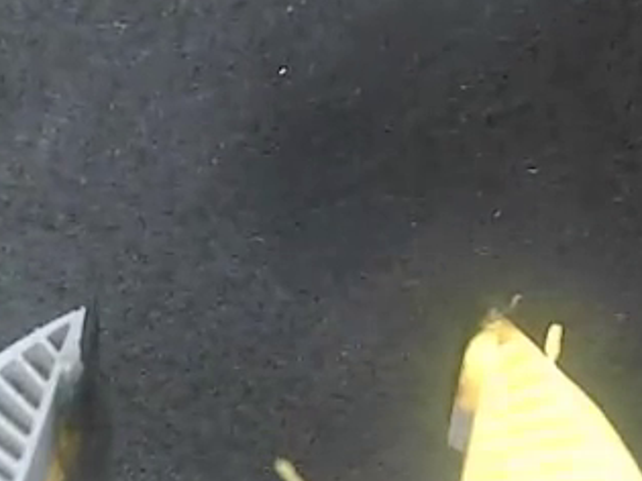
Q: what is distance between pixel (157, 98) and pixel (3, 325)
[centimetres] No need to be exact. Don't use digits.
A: Six centimetres
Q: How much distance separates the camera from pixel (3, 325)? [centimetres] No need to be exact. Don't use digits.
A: Eighteen centimetres
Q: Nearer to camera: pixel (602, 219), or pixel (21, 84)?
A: Pixel (21, 84)
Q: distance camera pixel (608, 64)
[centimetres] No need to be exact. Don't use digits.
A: Seventeen centimetres
